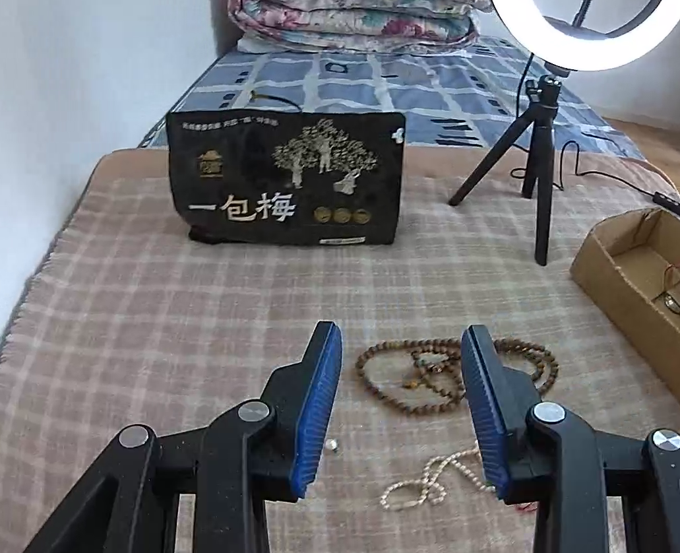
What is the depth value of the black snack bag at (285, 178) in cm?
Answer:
38.7
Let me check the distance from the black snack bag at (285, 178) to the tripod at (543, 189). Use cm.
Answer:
27.2
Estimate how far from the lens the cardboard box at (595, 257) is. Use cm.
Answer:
34.5
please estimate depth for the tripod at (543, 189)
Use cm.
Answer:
39.0
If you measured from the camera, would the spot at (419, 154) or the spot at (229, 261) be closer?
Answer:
spot at (229, 261)
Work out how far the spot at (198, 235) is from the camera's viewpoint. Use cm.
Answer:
43.8
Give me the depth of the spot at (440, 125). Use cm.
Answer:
68.9
